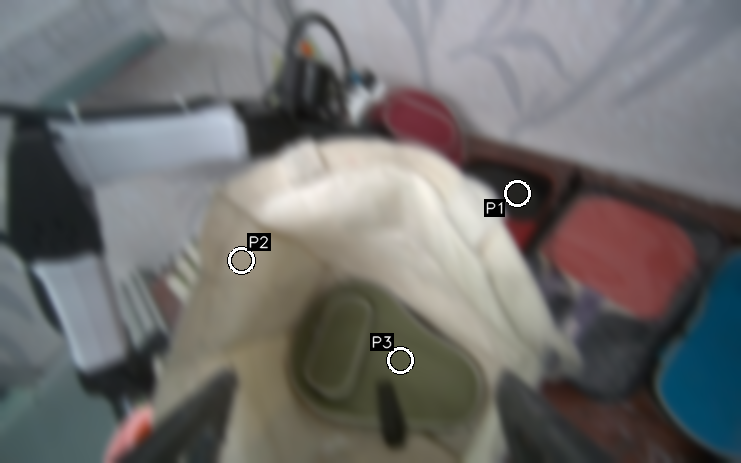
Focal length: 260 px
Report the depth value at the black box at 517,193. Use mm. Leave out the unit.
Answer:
445
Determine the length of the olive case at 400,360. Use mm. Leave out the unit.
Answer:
264
